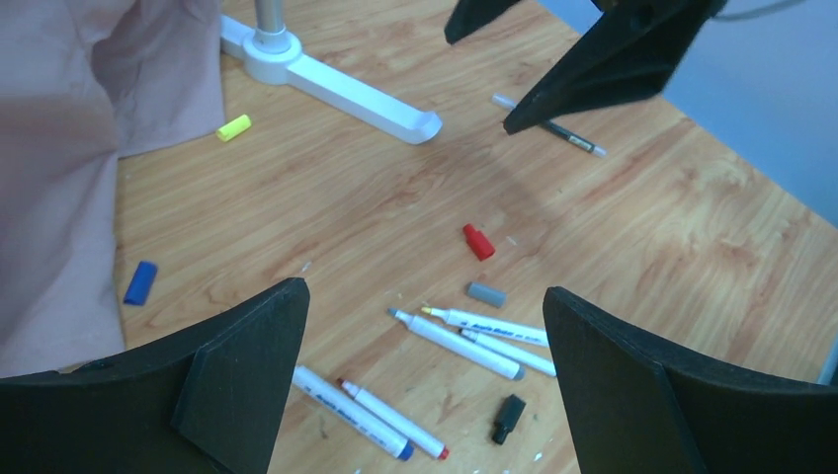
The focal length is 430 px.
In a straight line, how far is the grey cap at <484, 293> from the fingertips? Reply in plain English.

Something like 202 mm.

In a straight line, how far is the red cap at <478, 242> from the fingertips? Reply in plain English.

Something like 223 mm.

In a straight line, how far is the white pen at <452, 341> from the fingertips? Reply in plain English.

Something like 177 mm.

